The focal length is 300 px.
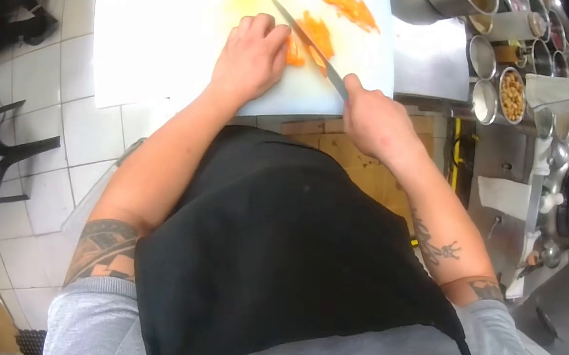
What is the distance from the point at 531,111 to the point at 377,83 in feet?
2.256

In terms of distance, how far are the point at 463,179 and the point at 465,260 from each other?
55.56 inches

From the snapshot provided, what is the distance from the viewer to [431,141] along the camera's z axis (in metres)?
1.684

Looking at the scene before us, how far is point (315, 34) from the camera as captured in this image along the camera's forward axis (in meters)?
0.455

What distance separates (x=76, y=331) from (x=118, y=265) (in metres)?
0.069

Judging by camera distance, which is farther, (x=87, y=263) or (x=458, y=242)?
(x=458, y=242)

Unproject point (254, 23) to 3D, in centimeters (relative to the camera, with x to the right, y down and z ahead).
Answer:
(-4.1, -22.1, 38.4)

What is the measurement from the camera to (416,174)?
1.127 ft

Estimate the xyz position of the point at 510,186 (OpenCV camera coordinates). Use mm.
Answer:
(983, 6, 1028)

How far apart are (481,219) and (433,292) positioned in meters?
1.301

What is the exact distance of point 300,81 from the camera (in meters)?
0.482

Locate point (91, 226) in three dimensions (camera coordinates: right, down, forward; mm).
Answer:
(-180, 41, 235)

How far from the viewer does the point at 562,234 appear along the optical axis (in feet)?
3.273

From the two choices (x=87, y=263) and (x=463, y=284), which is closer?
(x=87, y=263)

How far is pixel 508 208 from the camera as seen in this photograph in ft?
3.486

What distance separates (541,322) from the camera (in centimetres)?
79.4

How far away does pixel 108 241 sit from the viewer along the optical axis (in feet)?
0.732

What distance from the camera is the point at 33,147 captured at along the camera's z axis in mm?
1002

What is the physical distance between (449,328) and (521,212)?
3.901 feet

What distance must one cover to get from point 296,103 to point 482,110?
557mm
